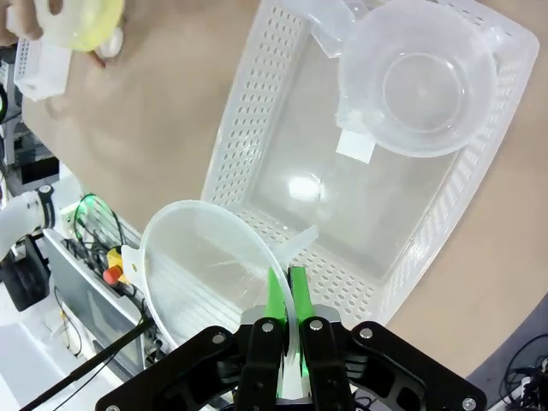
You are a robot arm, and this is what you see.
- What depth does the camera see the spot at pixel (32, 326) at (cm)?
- 103.2cm
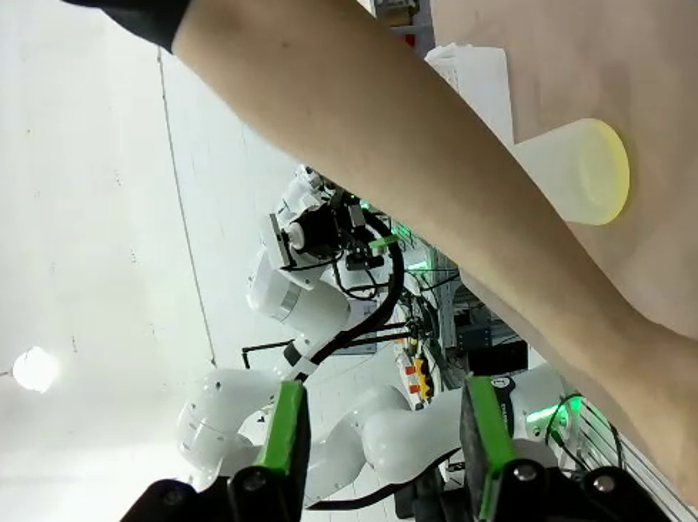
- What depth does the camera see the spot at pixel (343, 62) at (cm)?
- 24.6cm
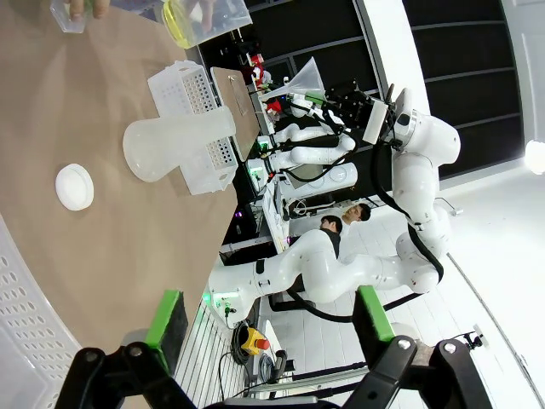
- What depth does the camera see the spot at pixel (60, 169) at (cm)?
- 28.7cm
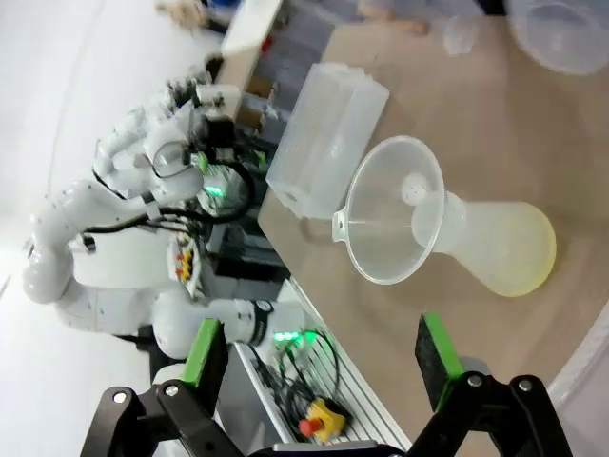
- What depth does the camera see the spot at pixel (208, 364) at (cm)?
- 11.4cm
